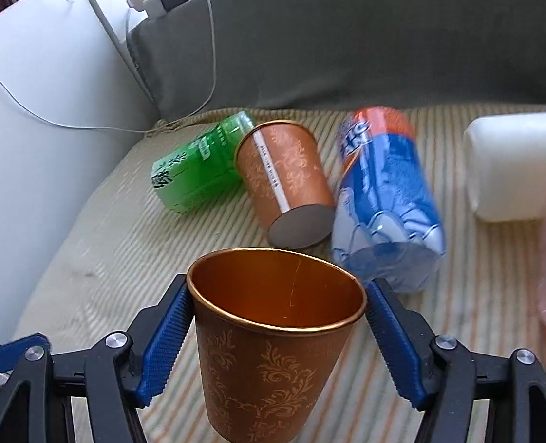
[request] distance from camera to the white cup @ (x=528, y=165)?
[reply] about 12.8 centimetres
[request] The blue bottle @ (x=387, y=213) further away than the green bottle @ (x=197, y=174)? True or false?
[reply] false
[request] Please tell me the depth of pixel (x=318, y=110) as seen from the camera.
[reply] about 39.7 centimetres
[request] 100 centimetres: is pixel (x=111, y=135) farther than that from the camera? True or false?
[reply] false
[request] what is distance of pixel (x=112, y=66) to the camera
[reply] about 49.4 centimetres
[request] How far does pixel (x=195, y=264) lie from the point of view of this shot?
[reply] about 12.3 centimetres
